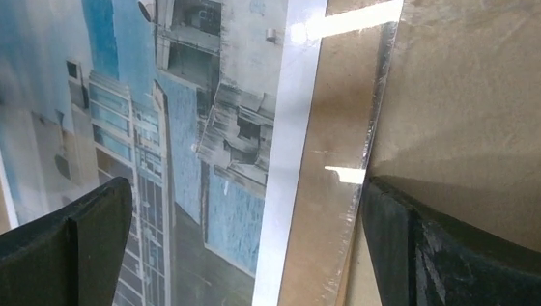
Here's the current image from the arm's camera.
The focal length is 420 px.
(1) The board at x=331, y=145 or the spot at pixel x=153, y=207, which one's closer?
Solution: The board at x=331, y=145
(2) I'm trying to tell which is farther from the camera, the spot at pixel x=489, y=18 or the spot at pixel x=391, y=164.
Solution: The spot at pixel x=391, y=164
(3) Give the depth of the spot at pixel x=24, y=239 relative to the camera. [inches]
Solution: About 3.4in
(4) The spot at pixel x=471, y=183 and the spot at pixel x=213, y=188: which one is nearer to the camera?
Solution: The spot at pixel x=471, y=183
